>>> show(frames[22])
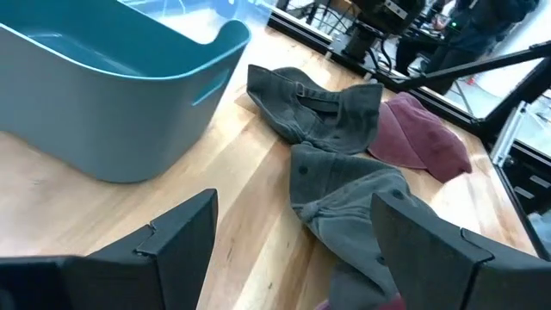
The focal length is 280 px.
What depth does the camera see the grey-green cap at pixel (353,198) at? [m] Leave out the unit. 0.224
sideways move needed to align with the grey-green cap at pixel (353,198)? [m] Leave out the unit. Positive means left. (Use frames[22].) -0.050
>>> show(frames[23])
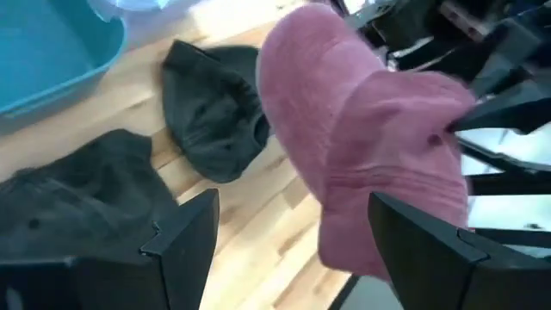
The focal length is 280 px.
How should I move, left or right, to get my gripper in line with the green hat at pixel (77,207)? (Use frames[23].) left
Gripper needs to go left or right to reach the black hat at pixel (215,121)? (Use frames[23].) left
